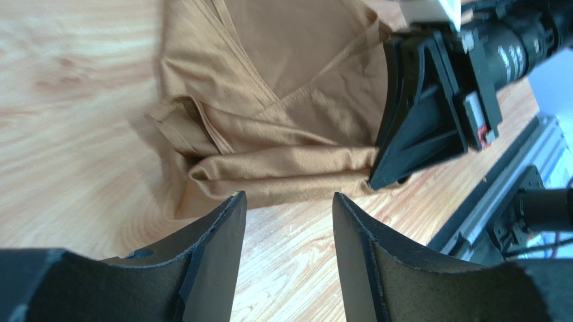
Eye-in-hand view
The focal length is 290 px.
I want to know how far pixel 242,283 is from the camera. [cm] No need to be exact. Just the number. 21
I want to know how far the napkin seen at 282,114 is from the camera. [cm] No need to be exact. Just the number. 25
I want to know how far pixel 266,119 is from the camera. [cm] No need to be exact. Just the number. 24
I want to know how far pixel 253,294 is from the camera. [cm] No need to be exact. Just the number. 21
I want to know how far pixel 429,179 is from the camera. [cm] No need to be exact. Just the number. 34
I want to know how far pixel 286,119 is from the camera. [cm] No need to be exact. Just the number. 25
